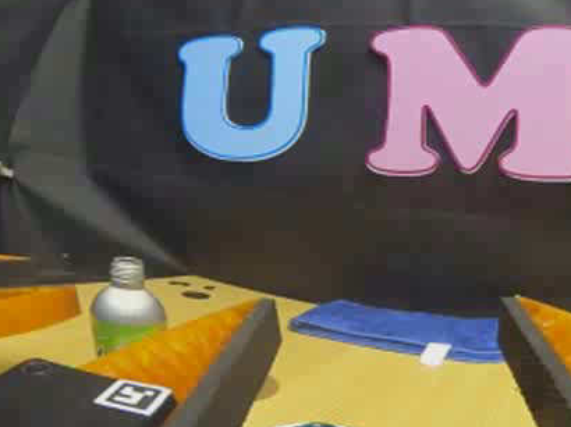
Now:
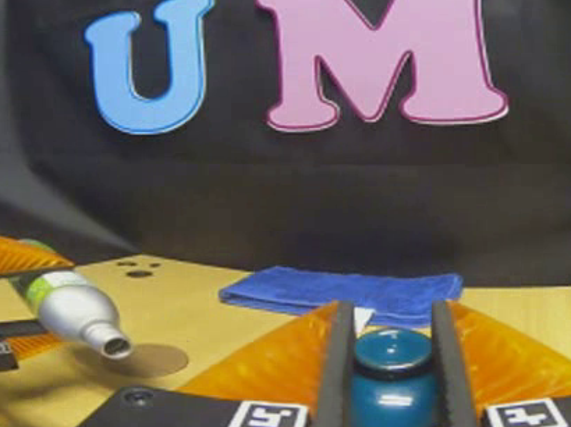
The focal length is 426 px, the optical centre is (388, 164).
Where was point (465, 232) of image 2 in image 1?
[542, 281]
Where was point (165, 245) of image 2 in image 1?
[216, 268]
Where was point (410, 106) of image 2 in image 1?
[507, 161]
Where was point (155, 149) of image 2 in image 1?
[238, 175]
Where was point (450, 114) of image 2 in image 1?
[543, 172]
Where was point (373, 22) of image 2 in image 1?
[484, 79]
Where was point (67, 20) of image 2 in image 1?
[159, 34]
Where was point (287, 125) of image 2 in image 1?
[386, 169]
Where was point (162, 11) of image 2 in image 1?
[268, 41]
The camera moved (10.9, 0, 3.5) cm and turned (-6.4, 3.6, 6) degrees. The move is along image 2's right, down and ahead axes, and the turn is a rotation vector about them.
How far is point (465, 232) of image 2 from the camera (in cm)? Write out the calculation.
In image 1: (542, 281)
Lens distortion: too large to triangulate
Estimated depth ~ 62.7 cm
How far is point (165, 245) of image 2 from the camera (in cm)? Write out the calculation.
In image 1: (216, 268)
Lens distortion: too large to triangulate
Estimated depth ~ 79.0 cm
